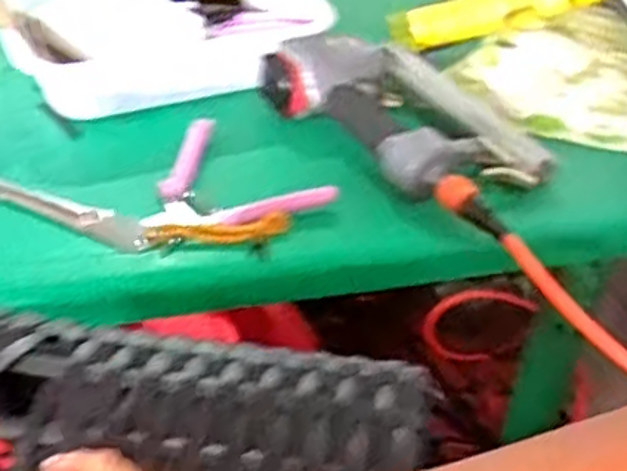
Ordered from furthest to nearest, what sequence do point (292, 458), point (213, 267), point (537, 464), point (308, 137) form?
point (308, 137), point (213, 267), point (292, 458), point (537, 464)

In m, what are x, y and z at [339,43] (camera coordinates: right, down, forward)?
(0.023, -0.174, 0.749)

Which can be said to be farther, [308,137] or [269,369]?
[308,137]

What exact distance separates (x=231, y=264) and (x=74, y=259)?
4.50 inches

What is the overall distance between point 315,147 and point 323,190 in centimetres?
6.2

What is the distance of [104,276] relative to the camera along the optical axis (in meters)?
0.61

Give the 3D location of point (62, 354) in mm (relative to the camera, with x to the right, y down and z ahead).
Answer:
(-118, 56, 395)

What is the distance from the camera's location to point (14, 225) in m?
0.63

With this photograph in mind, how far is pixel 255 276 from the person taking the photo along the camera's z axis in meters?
0.62

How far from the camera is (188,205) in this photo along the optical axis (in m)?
0.65

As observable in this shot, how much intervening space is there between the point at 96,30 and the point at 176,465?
51.9 centimetres

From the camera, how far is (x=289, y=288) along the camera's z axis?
630 millimetres

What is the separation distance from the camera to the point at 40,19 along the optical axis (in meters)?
0.77

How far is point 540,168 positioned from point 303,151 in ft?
0.65

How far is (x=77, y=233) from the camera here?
0.62 metres

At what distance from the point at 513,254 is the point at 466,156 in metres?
0.13

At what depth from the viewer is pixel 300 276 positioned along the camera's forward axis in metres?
0.63

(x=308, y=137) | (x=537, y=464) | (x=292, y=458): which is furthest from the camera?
(x=308, y=137)

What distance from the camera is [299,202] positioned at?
64.4 centimetres

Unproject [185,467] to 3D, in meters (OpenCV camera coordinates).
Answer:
(-0.054, 0.098, 0.352)

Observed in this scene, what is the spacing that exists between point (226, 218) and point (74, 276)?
12.0cm

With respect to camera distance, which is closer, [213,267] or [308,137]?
[213,267]

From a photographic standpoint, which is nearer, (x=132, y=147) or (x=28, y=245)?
(x=28, y=245)
